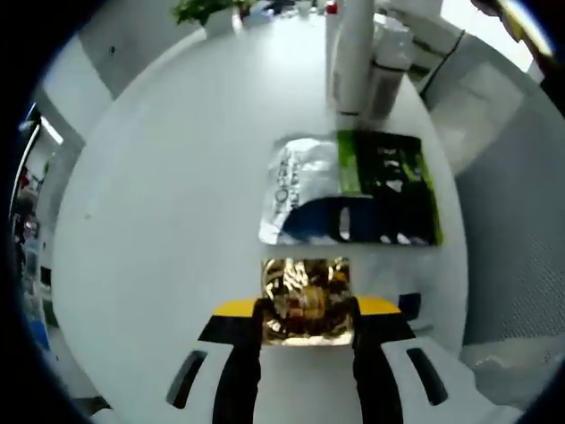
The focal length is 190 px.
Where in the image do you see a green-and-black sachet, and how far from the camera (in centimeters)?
(389,185), 14.4 centimeters

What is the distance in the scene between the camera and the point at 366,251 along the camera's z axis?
0.432 feet

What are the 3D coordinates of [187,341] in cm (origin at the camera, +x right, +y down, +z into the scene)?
(-9.1, 11.6, 12.8)

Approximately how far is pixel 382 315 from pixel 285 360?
8.9 centimetres

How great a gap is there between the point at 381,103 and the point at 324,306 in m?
0.17

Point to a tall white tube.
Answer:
(353,51)

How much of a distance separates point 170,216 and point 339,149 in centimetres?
18.3

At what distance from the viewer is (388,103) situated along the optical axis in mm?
130

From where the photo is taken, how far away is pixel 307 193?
0.15 meters

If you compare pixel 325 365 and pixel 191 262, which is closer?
pixel 325 365

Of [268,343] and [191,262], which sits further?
[191,262]

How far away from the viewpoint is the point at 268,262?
142 millimetres

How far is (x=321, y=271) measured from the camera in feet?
0.43

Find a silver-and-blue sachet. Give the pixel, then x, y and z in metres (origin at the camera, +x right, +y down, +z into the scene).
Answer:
(299, 190), at (0.014, -0.018, 0.156)

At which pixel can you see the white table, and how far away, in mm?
[174,203], 182 mm

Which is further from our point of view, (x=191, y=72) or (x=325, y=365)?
(x=191, y=72)

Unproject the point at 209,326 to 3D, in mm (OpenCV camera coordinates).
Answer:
(-35, 52, 73)

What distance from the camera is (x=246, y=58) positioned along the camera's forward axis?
0.978ft

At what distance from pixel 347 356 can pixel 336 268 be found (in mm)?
71

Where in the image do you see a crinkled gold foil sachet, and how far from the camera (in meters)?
(307, 297), 0.123 meters

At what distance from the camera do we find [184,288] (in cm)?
14.7

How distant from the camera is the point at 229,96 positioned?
23.9cm
